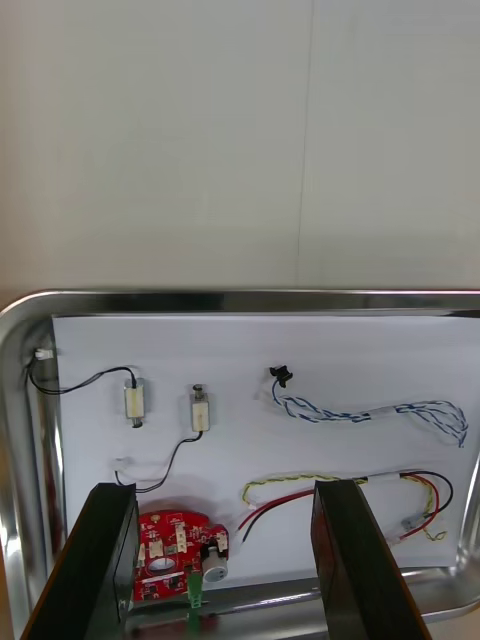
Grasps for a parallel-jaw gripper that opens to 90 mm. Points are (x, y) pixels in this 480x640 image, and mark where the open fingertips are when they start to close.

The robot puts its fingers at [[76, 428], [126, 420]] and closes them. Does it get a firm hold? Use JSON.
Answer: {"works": false, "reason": "misses"}

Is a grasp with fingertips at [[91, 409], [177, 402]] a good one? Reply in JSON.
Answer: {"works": true}

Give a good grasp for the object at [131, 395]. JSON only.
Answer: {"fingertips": [[106, 406], [164, 399]]}

